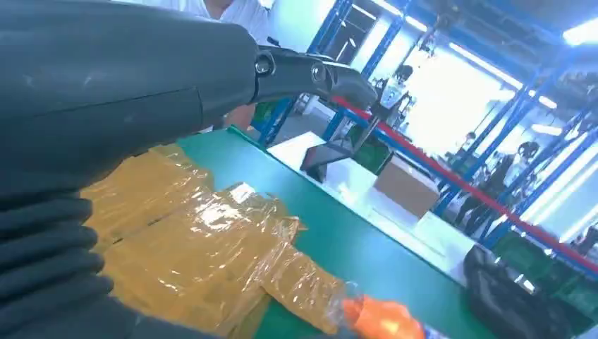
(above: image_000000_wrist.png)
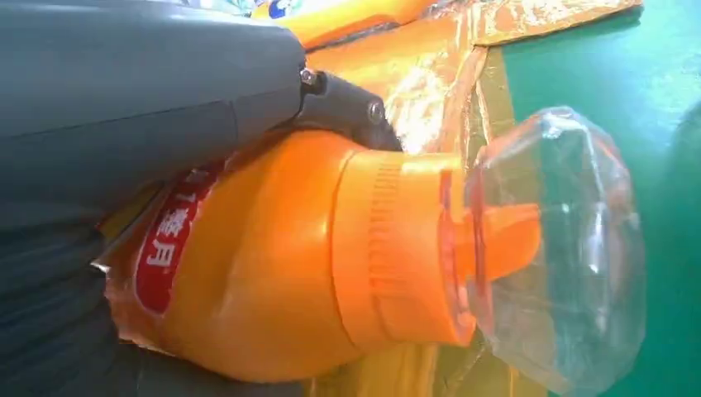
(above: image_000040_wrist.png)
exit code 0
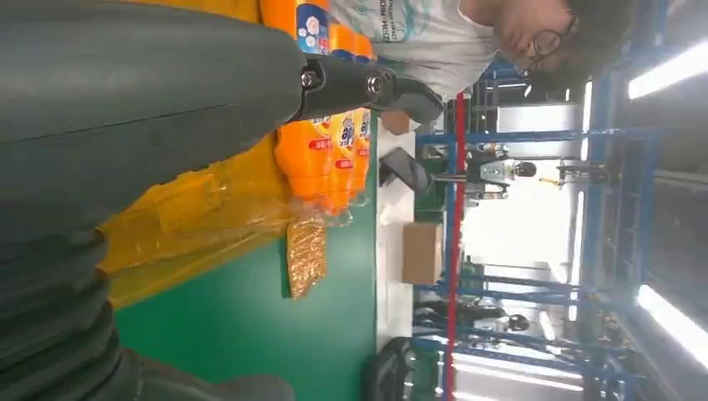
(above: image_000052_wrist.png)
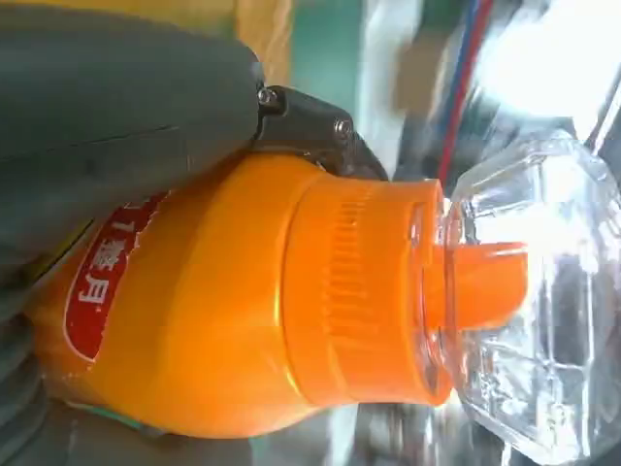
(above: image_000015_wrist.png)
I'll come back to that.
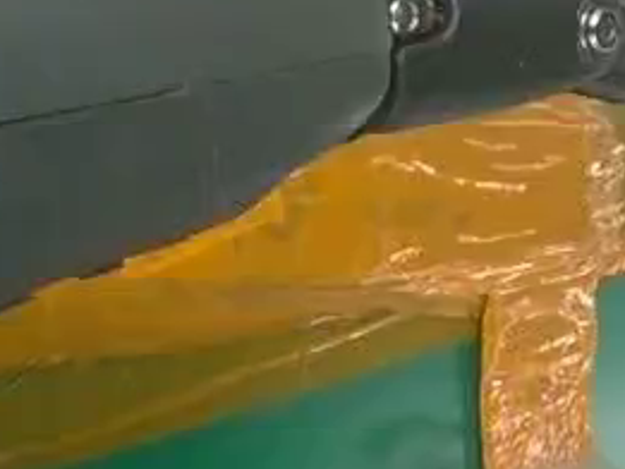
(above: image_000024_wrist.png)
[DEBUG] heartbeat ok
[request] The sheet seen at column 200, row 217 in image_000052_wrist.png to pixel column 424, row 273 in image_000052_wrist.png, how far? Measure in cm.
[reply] ~93.3 cm
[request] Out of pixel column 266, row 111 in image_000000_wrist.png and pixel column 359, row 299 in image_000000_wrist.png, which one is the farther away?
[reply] It would be pixel column 266, row 111 in image_000000_wrist.png.
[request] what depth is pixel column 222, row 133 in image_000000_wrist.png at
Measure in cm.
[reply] It's roughly 72.1 cm from the lens.
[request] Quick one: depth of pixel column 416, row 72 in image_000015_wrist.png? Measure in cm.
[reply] Looks like 107.4 cm.
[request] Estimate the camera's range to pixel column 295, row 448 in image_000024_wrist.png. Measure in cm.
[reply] Close to 39.5 cm.
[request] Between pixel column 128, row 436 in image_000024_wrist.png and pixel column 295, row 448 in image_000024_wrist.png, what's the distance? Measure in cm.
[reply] Roughly 7.8 cm.
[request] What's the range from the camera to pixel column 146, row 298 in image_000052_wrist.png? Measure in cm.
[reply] About 30.2 cm.
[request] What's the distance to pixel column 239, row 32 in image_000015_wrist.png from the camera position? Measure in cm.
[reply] Estimated at 44.5 cm.
